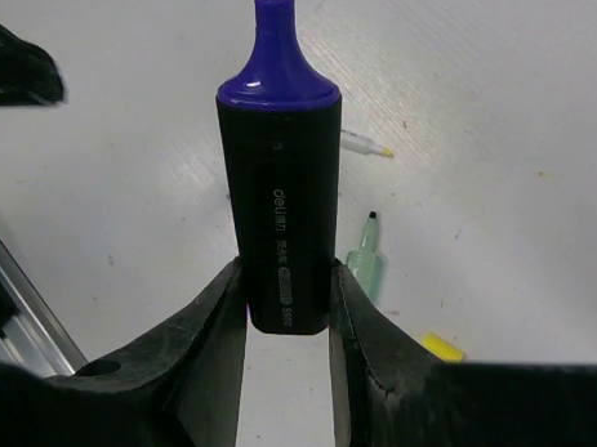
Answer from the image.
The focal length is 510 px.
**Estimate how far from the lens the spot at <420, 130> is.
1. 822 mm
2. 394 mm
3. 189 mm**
2.

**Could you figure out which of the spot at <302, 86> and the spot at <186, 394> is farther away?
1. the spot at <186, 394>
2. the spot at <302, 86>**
2.

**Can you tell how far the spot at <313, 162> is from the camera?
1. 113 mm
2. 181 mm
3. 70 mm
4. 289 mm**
1.

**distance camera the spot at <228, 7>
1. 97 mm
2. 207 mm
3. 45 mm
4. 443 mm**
4.

